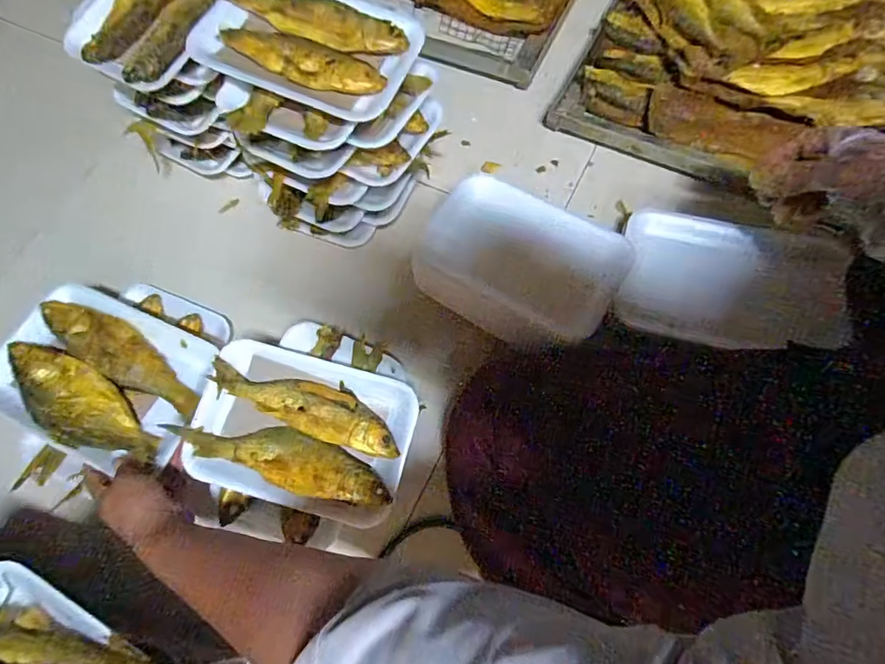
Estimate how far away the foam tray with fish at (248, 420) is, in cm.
44.5
